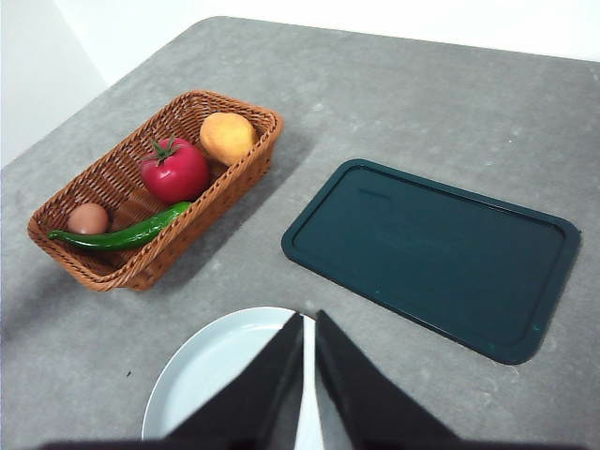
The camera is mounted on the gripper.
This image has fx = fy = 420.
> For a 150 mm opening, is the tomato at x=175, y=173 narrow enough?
Yep
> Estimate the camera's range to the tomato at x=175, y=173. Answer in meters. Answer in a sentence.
The distance between the lens and the tomato at x=175, y=173 is 0.485 m.
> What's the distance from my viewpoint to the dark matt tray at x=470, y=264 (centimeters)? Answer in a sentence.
The camera sees the dark matt tray at x=470, y=264 at a depth of 40.5 cm.
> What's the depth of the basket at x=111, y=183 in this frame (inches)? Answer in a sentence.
From where the picture was taken, the basket at x=111, y=183 is about 21.7 in away.
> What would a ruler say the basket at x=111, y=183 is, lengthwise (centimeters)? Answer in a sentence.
The actual length of the basket at x=111, y=183 is close to 28.7 cm.
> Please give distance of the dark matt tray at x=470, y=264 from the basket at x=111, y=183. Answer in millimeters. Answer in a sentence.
The straight-line distance between the dark matt tray at x=470, y=264 and the basket at x=111, y=183 is 444 mm.
